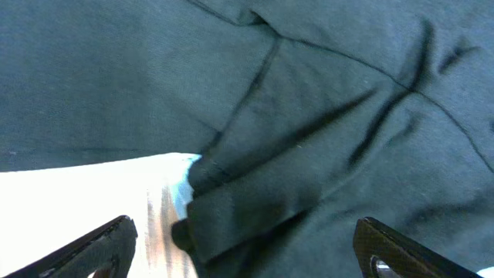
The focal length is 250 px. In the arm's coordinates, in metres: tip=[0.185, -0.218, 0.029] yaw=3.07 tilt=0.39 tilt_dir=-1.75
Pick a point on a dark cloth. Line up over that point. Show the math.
Dark cloth: at (325, 96)
Where the gripper would land: (241, 204)
Offset right in the image ≈ 0.041 m
Offset up in the image ≈ 0.055 m
Image right, in the arm's axes = (cos(yaw), sin(yaw)) = (cos(3.07), sin(3.07)) = (-0.997, 0.072)
Image up, in the arm's axes = (-sin(yaw), cos(yaw)) = (-0.072, -0.997)
Move = offset right × image right + offset up × image up = 0.041 × (-0.997, 0.072) + 0.055 × (-0.072, -0.997) = (-0.045, -0.052) m
Target = tip + move = (0.185, -0.218) + (-0.045, -0.052) = (0.140, -0.270) m
Distance to move = √((-0.045)² + (-0.052)²) = 0.069 m
Already lined up (within 0.02 m)? 0.069 ≥ 0.02, so no
